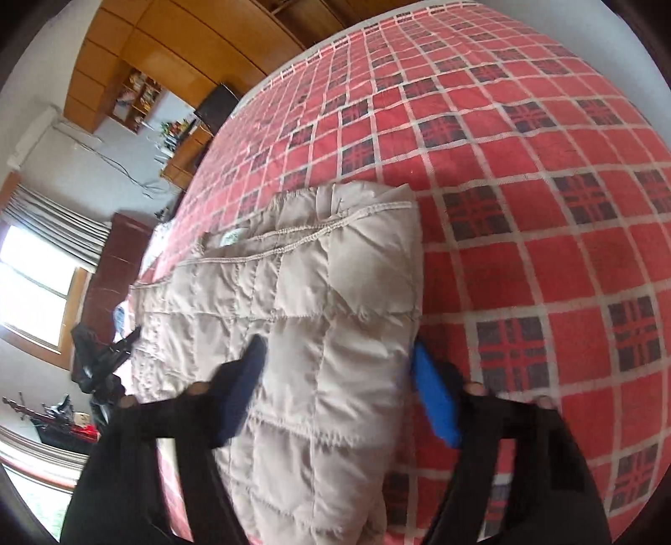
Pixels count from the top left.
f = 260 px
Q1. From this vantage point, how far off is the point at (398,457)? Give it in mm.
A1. Estimated at 131 millimeters.

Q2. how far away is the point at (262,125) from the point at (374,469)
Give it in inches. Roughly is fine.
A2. Looks like 24 inches.

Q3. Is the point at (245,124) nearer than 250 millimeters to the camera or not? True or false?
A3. false

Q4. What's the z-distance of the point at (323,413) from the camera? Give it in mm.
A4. Around 129 millimeters.

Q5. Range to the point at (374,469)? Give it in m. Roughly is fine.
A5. Estimated at 0.11 meters.

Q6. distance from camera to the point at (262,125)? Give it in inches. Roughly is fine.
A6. I'd estimate 20 inches.

